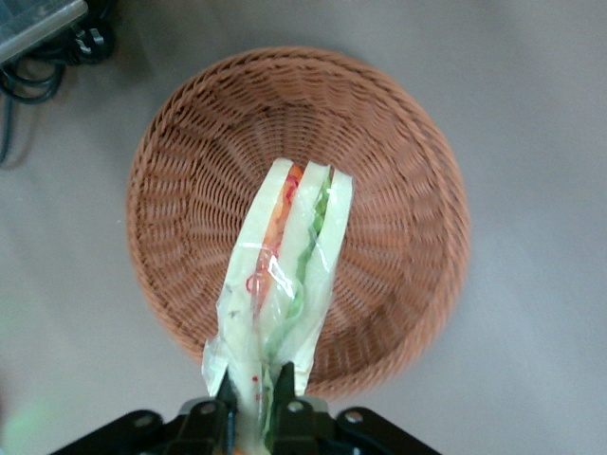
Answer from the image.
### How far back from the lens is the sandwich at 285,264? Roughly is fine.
Approximately 6 in.

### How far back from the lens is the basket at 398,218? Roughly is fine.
Approximately 12 in.

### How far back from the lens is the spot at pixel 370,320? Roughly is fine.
Approximately 13 in.

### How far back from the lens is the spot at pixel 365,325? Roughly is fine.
Approximately 13 in.

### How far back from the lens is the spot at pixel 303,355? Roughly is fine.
Approximately 6 in.

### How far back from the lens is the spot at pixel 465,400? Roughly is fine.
Approximately 13 in.

